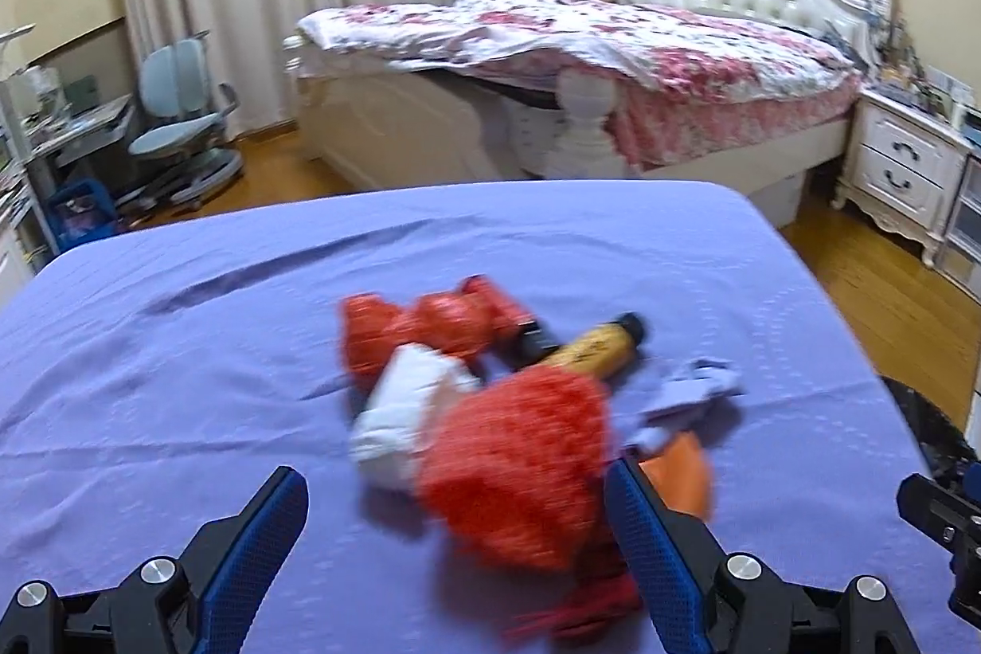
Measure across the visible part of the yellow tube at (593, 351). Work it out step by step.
Physical size ≈ 2.6 cm
Edges: (583, 334), (610, 380)
Size in the image = √((610 - 583)² + (380 - 334)²) = 53 px
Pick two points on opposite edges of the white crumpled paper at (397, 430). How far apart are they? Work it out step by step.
Physical size ≈ 6.3 cm
Edges: (364, 482), (445, 356)
Size in the image = √((445 - 364)² + (482 - 356)²) = 150 px
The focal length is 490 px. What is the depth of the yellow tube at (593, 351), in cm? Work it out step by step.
Depth = focal length · physical size / size in the image = 490 · 2.6 / 53 = 24.0 cm
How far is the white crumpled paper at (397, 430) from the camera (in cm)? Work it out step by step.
Depth = focal length · physical size / size in the image = 490 · 6.3 / 150 = 20.6 cm
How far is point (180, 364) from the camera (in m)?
0.278
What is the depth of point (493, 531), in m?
0.148
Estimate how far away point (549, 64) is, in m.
0.640
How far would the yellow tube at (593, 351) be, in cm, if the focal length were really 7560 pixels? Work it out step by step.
Depth = focal length · physical size / size in the image = 7560 · 2.6 / 53 = 370.9 cm
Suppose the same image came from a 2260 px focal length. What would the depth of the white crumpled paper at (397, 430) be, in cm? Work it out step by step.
Depth = focal length · physical size / size in the image = 2260 · 6.3 / 150 = 94.9 cm
